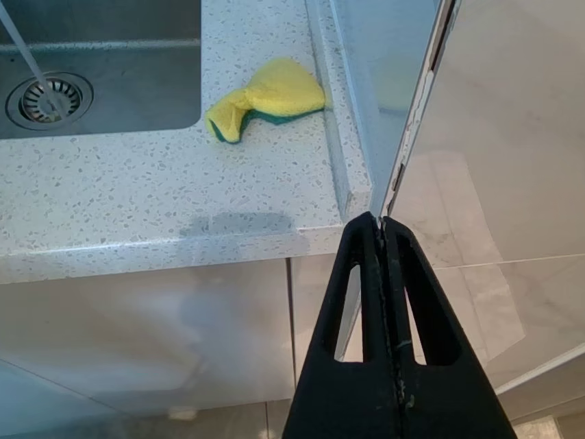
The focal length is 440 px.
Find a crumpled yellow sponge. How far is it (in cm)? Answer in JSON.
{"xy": [268, 96], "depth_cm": 37.1}
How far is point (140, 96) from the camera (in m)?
0.601
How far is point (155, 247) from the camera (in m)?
0.330
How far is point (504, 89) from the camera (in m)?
0.183
